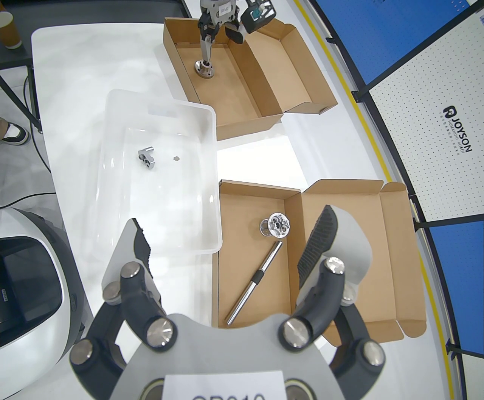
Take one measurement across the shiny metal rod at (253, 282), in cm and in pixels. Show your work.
True span ≈ 21.4 cm
Endpoints: (227, 323), (281, 241)
Span in the image = √((281 − 227)² + (323 − 241)²) = 98 px
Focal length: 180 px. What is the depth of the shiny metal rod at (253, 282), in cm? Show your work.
Distance from the camera = focal length × true span / span in the image = 180 × 21.4 / 98 = 39.3 cm
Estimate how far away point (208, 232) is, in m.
0.375
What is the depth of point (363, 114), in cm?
178.3
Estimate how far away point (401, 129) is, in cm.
159.0
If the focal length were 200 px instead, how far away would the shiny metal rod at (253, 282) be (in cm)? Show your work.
Distance from the camera = focal length × true span / span in the image = 200 × 21.4 / 98 = 43.7 cm
